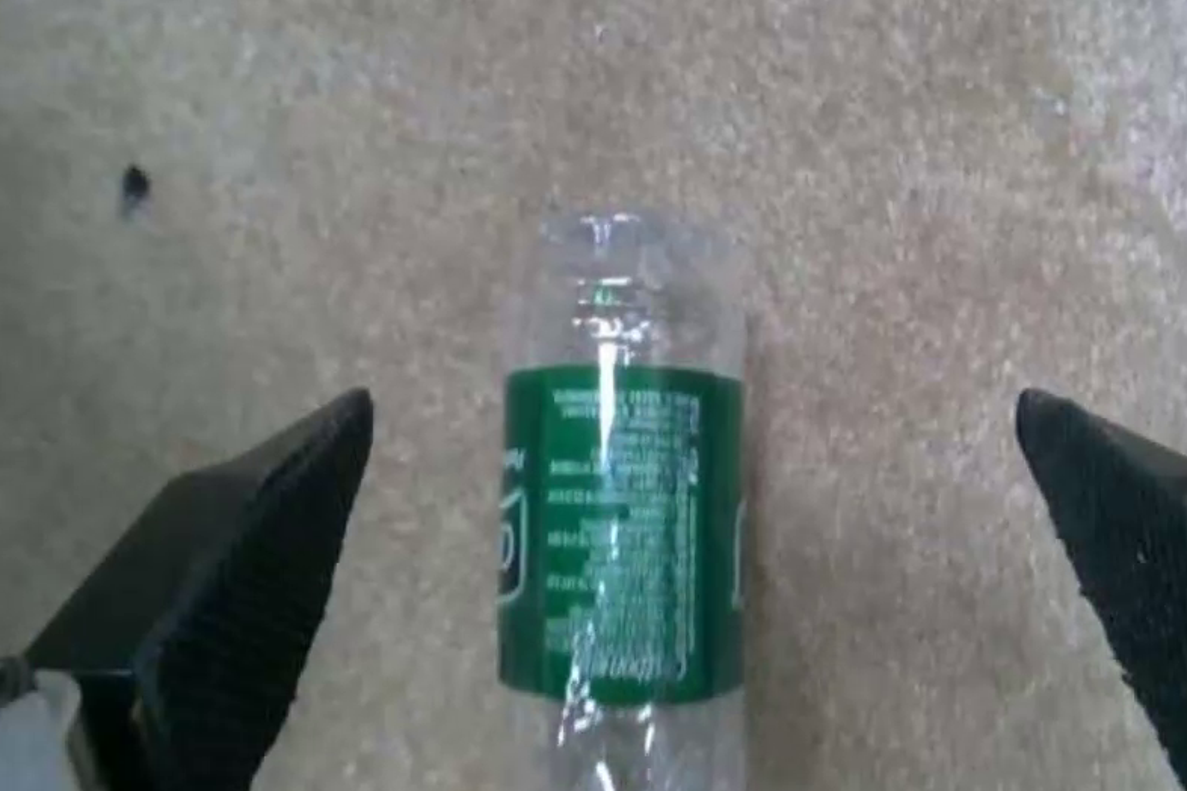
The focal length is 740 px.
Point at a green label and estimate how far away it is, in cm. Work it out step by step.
Position in the image: (619, 607)
Endpoints: (502, 534), (741, 536)
Span in the image = √((741 − 502)² + (536 − 534)²) = 239 px
Real span ≈ 5.6 cm
Distance from the camera = focal length × real span ÷ span in the image = 740 × 5.6 ÷ 239 = 17.3 cm
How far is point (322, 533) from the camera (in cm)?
9.9
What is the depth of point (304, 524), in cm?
9.4
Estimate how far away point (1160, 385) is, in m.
0.22
